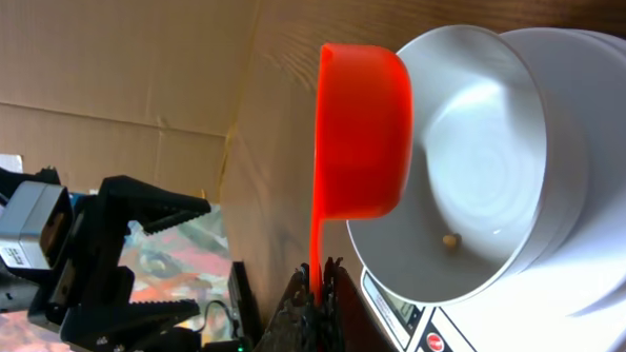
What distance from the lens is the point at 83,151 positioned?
2.806ft

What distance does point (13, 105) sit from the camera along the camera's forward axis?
0.76m

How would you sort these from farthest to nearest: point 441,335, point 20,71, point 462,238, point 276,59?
point 20,71 > point 276,59 > point 441,335 > point 462,238

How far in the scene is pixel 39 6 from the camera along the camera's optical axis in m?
0.69

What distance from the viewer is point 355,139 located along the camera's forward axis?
93 millimetres

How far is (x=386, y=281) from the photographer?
0.16 metres

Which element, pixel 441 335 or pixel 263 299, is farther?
pixel 263 299

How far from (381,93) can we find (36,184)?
0.23 meters

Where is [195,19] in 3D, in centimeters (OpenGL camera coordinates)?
(-27.2, 36.1, -78.0)

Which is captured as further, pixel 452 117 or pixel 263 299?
pixel 263 299

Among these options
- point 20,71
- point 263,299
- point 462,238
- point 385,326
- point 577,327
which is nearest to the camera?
point 577,327

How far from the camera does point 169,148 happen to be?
0.92 meters

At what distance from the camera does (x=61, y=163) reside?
853mm

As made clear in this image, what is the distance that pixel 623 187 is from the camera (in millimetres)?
120

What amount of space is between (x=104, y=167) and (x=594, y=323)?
1.01 metres

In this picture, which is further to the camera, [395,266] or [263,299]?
[263,299]

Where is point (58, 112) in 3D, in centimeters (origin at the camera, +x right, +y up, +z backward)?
(-59.9, 15.0, -79.0)

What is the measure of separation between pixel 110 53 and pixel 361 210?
2.840ft

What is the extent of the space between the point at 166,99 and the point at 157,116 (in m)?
0.05

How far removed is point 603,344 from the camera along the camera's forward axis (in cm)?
13.5

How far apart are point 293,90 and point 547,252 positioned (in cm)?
45.9

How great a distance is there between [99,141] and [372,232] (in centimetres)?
88.4

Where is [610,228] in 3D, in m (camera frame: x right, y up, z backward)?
(0.107, -0.019, -0.122)
